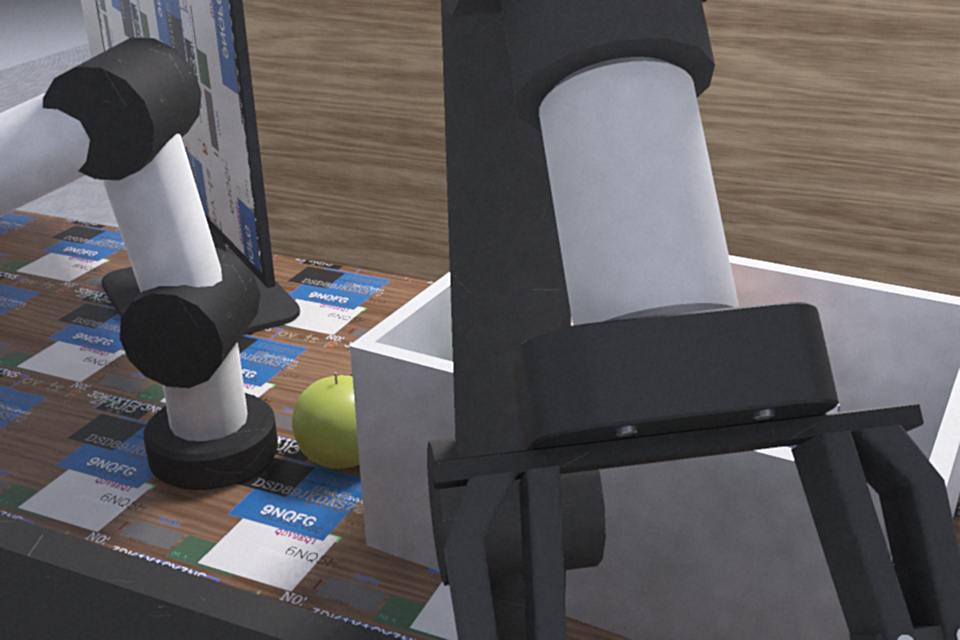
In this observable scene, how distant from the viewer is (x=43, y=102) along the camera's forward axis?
0.760 meters

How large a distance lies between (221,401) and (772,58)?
0.792 metres

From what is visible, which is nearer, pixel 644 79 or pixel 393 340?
pixel 644 79

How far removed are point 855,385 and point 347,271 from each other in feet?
2.037

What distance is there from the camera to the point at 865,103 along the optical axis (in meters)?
1.282

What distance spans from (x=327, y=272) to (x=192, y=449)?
0.422 meters

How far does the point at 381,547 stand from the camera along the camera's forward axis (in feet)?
2.674

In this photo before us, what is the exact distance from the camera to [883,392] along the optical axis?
0.838 metres

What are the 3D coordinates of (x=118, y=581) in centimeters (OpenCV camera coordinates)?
(-16.6, 12.0, 50.4)

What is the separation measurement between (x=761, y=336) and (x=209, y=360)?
0.637m

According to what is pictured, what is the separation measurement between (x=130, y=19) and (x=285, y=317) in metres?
0.352

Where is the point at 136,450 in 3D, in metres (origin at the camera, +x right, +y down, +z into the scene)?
(-0.295, 0.112, 0.944)

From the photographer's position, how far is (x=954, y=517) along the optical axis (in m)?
0.838

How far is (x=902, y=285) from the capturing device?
1355 mm

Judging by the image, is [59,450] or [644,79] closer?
[644,79]

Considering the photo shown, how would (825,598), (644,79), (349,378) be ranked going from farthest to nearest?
1. (349,378)
2. (825,598)
3. (644,79)

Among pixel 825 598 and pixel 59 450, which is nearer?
pixel 825 598

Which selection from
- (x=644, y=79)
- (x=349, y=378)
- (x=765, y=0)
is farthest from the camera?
(x=765, y=0)

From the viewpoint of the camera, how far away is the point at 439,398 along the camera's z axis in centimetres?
72.5

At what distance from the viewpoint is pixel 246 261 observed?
3.206 feet

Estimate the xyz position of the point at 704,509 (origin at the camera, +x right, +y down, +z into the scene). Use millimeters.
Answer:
(134, 113, 657)

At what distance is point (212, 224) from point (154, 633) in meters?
0.607

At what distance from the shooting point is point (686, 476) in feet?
2.143
